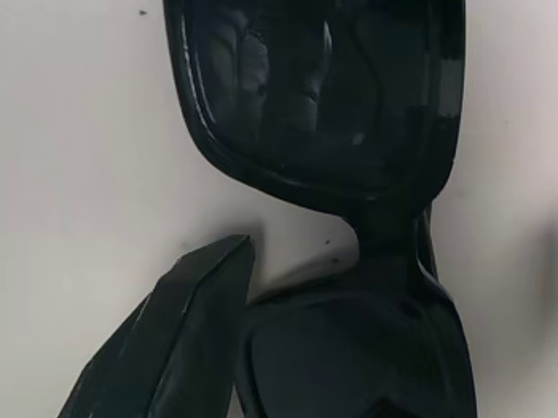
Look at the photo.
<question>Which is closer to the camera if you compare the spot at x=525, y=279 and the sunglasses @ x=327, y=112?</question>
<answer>sunglasses @ x=327, y=112</answer>
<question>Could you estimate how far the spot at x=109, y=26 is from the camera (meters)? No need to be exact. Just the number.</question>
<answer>0.13</answer>
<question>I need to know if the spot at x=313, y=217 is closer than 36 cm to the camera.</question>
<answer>yes</answer>
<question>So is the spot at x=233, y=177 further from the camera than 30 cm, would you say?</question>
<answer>no</answer>
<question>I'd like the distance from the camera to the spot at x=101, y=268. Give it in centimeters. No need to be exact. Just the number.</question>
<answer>15</answer>
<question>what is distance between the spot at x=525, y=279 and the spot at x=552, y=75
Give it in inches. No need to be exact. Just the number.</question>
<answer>2</answer>
